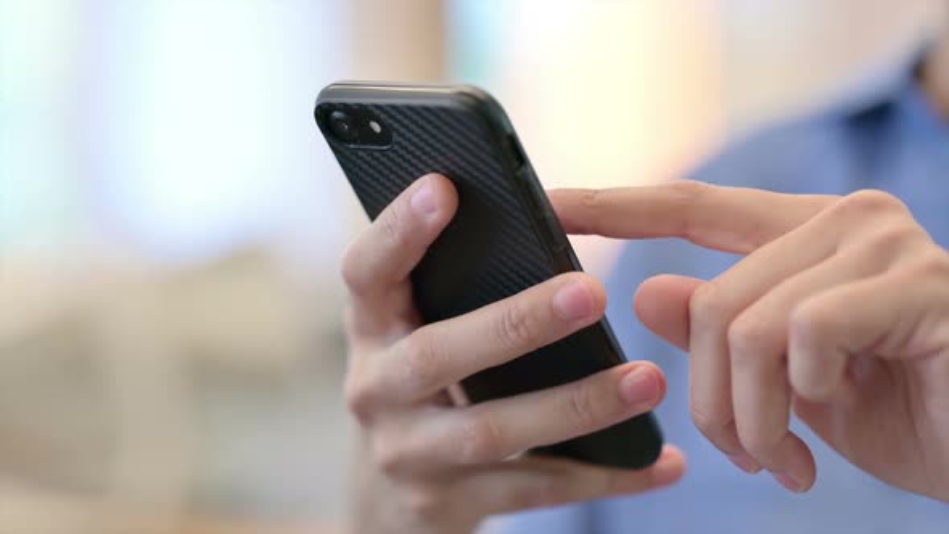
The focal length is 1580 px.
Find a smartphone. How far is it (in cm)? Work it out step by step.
Location: (478, 234)
Opposite edges: (372, 82), (636, 465)
Size in the image = √((636 - 372)² + (465 - 82)²) = 465 px
Physical size ≈ 13.6 cm
Distance from the camera = focal length · physical size / size in the image = 1580 · 13.6 / 465 = 46.2 cm
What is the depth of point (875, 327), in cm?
41.2
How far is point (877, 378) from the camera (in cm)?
47.0
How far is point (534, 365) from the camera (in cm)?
50.2
